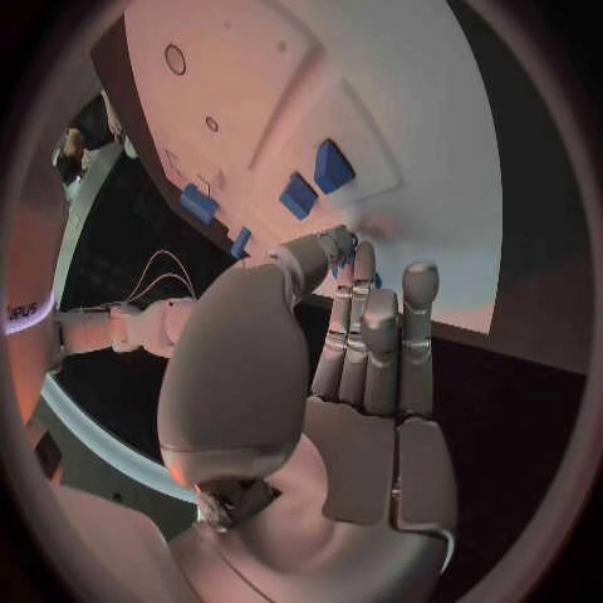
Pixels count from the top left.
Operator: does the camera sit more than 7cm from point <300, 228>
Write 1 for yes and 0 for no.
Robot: 1
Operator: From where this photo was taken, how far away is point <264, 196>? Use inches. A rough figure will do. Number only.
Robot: 6
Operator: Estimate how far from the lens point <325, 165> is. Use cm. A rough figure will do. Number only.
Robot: 7
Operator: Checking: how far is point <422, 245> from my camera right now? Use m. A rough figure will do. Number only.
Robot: 0.10
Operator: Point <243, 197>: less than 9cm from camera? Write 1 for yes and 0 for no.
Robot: 0
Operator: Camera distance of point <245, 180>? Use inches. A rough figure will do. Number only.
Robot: 6
